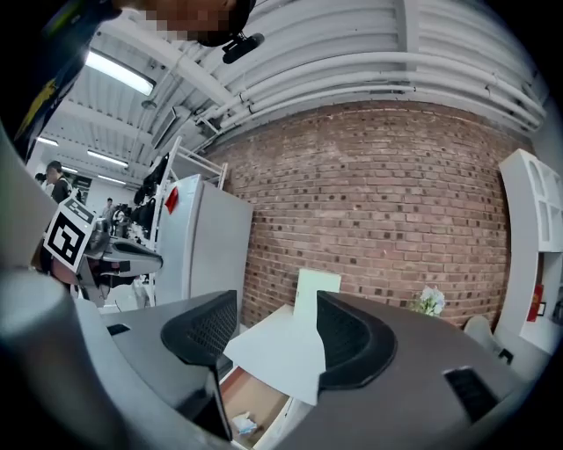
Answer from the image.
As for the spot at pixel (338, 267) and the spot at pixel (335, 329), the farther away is the spot at pixel (338, 267).
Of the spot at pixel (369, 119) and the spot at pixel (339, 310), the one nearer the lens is the spot at pixel (339, 310).
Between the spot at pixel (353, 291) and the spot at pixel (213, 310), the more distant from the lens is the spot at pixel (353, 291).
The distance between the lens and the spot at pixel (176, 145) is 0.926 m.
